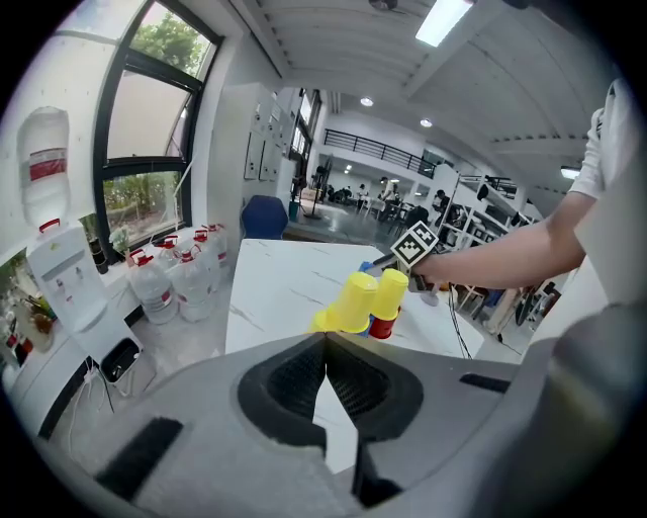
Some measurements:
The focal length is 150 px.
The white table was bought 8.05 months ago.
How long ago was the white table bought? The white table was bought 8.05 months ago.
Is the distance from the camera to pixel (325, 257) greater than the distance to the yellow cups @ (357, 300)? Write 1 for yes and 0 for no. 1
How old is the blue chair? I can't tell the chair's age from the photo.
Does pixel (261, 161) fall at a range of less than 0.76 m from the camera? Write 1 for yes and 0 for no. 0
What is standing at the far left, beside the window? It's a white water dispenser with a large bottle on top.
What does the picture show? A fisheye view over a gripper shows a white table with colorful cups, a person's arm reaching in from the right, and water bottles by a window in a large indoor space.
